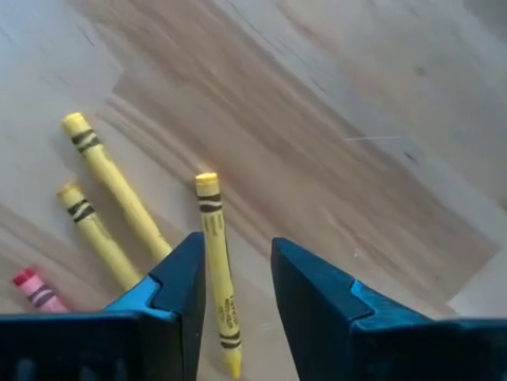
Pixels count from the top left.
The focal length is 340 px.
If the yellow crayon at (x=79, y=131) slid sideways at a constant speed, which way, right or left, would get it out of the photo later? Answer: Right.
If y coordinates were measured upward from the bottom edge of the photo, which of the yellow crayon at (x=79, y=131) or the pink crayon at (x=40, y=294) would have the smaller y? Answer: The pink crayon.
